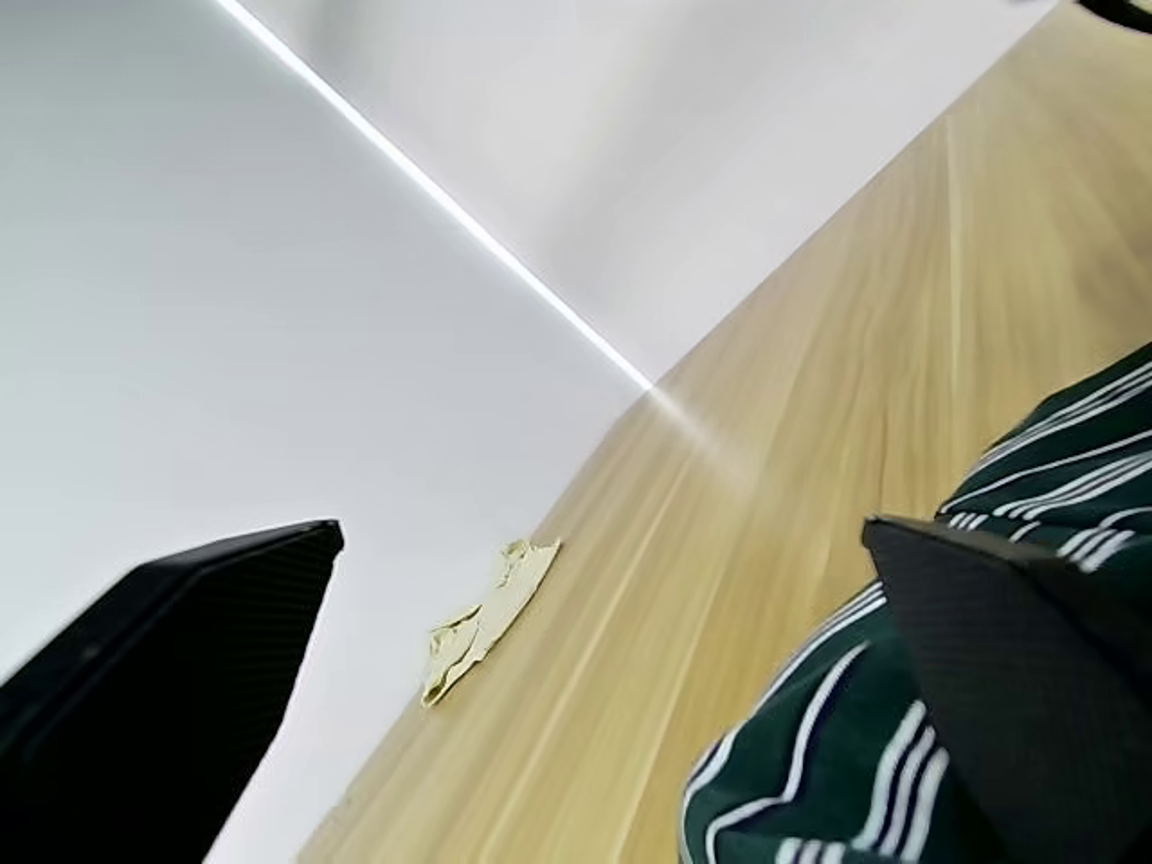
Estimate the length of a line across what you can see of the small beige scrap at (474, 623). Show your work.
Actual size ≈ 21.1 cm
Endpoints: (425, 682), (541, 547)
Apparent size = sqrt((541 - 425)^2 + (682 - 547)^2) = 178 px
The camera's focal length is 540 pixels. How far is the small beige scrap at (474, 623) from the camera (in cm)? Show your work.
Depth = focal length * actual size / apparent size = 540 * 21.1 / 178 = 64.0 cm
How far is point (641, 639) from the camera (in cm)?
33.0
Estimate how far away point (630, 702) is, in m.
0.29
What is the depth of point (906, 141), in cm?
63.3
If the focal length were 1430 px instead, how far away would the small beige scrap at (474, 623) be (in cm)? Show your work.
Depth = focal length * actual size / apparent size = 1430 * 21.1 / 178 = 169.5 cm
